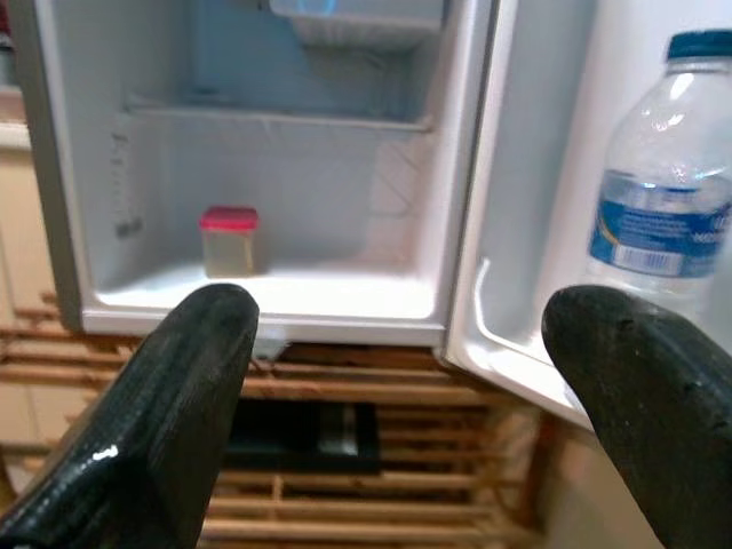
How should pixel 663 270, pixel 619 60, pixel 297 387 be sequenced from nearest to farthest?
pixel 663 270 < pixel 619 60 < pixel 297 387

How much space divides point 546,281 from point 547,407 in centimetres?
10.0

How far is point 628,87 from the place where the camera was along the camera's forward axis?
0.29 m

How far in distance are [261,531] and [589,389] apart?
51.3 centimetres

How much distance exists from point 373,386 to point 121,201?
34.1 centimetres

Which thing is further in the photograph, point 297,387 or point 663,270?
point 297,387

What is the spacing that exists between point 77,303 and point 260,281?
19.1 cm

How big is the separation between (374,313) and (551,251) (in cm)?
20.6

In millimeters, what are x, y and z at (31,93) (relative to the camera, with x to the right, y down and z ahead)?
(-298, -157, 409)

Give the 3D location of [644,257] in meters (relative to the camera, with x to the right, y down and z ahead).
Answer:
(0.139, -0.006, 0.229)

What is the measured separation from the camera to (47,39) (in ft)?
1.31

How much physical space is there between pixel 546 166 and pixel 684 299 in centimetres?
13.9

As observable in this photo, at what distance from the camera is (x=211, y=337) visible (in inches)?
2.94

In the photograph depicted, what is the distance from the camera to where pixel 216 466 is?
0.08 meters

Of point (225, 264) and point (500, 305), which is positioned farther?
point (225, 264)

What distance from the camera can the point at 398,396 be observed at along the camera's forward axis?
43.2cm

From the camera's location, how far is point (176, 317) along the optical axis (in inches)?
3.06

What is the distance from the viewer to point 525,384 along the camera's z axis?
0.31m

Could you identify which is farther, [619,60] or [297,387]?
[297,387]

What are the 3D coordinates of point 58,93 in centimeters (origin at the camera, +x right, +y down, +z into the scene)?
(-27.6, -15.8, 41.2)

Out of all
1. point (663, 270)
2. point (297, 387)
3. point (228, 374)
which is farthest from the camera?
point (297, 387)

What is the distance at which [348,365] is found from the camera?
493 mm

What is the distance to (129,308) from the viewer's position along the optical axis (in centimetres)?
48.4
